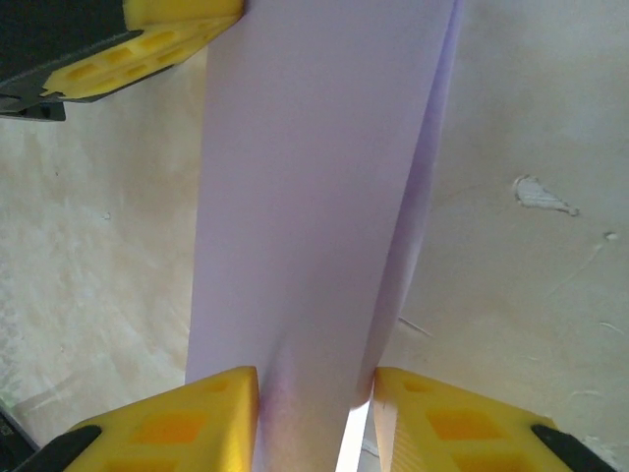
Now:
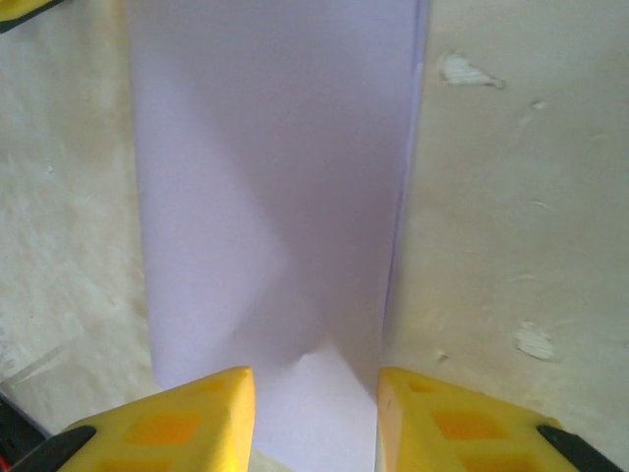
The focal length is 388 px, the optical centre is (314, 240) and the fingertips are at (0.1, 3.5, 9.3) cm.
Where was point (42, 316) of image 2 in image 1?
[73, 351]
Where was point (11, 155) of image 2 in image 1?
[68, 198]
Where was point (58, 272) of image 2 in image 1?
[97, 313]
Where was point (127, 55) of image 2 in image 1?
[200, 127]
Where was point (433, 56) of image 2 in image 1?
[509, 177]
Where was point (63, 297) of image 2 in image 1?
[98, 337]
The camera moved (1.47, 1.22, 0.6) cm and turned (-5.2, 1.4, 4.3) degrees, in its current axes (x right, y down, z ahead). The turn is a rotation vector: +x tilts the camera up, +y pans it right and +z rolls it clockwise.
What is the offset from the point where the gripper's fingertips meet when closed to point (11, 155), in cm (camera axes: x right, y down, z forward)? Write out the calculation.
Same point in image 1: (68, 198)
Lens distortion: small
Corrected for the turn = (68, 198) rotated by (5.2, -1.4, -4.3) degrees = (48, 181)
Disparity in x = 48 − 11 = 37 px
Pixels from centre = 48 − 314 = -266 px
Depth = (focal length × move right − pixels from centre × move ahead) ÷ disparity = (388 × 1.47 − (-266) × 0.6) ÷ 37 = (570.36 − (-159.6)) ÷ 37 = 729.96 ÷ 37 = 19.7 cm
Right of the camera ≈ -15.6 cm
Down from the camera ≈ -4.3 cm
Offset = (right, down, depth) − fingertips = (-15.6, -4.3, 19.7) − (0.1, 3.5, 9.3) = (-15.7, -7.8, 10.4) cm
If I closed now, would that point be between the fingertips? no
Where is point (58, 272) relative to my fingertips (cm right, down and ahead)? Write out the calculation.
Same point in image 1: (97, 313)
Lens distortion: small
Corrected for the turn = (97, 313) rotated by (5.2, -1.4, -4.3) degrees = (93, 294)
Disparity in x = 93 − 58 = 35 px
Pixels from centre = 93 − 314 = -221 px
Depth = (focal length × move right − pixels from centre × move ahead) ÷ disparity = (388 × 1.47 − (-221) × 0.6) ÷ 35 = (570.36 − (-132.6)) ÷ 35 = 702.96 ÷ 35 = 20.1 cm
Right of the camera ≈ -13.5 cm
Down from the camera ≈ 1.7 cm
Offset = (right, down, depth) − fingertips = (-13.5, 1.7, 20.1) − (0.1, 3.5, 9.3) = (-13.6, -1.8, 10.8) cm
If I closed now, would that point be between the fingertips? no
